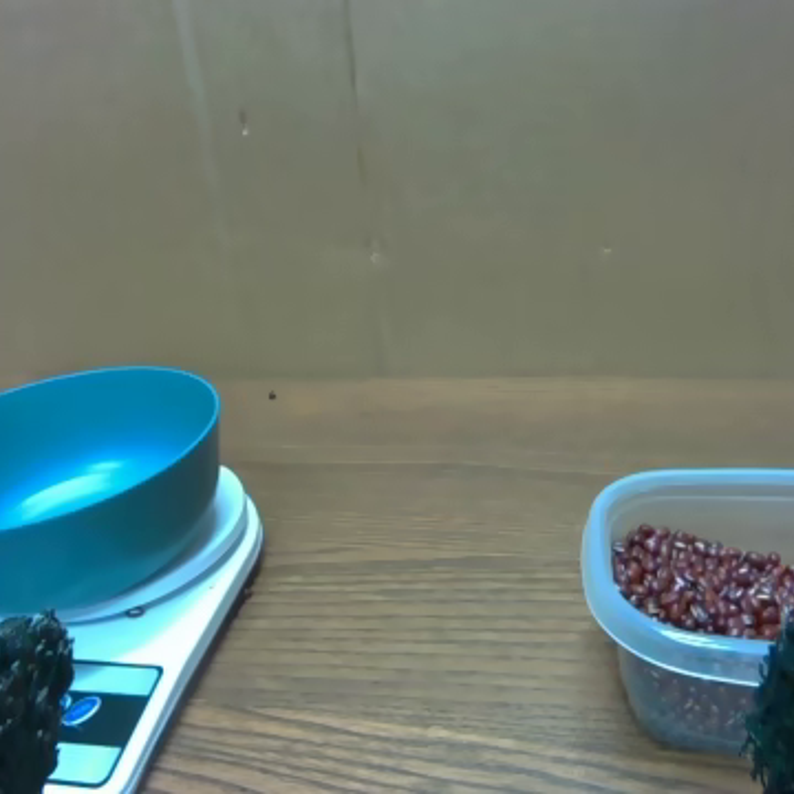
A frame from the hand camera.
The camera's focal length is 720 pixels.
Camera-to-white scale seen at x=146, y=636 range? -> approximately 338 mm
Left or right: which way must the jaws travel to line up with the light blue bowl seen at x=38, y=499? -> left
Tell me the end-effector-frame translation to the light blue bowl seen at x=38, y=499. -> left by 225 mm; down by 157 mm; forward by 278 mm
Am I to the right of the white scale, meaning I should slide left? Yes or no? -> yes
